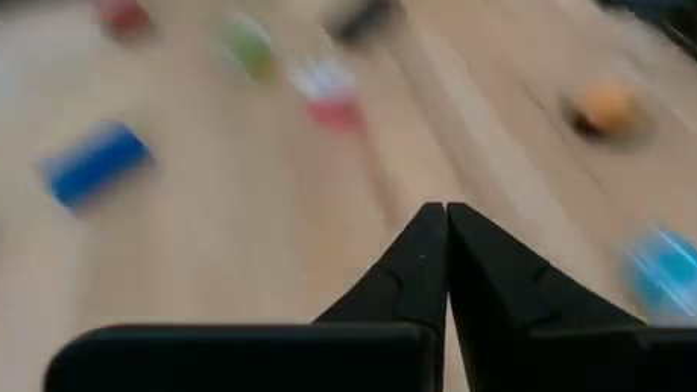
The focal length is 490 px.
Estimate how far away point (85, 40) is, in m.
0.499
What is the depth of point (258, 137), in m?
0.353
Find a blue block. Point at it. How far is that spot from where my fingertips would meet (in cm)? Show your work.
Where the fingertips would meet: at (441, 218), depth ≈ 11.0 cm
Blue block: at (90, 166), depth ≈ 33.4 cm
Forward = object depth - fingertip depth = 33.4 - 11.0 = 22.4 cm
Right of the fingertips ≈ -21.9 cm
Down from the fingertips ≈ 0.4 cm
Total distance = sqrt(forward^2 + right^2 + down^2) = sqrt(22.4^2 + (-21.9)^2 + 0.4^2) = 31.3 cm
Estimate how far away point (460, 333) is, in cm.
9.0
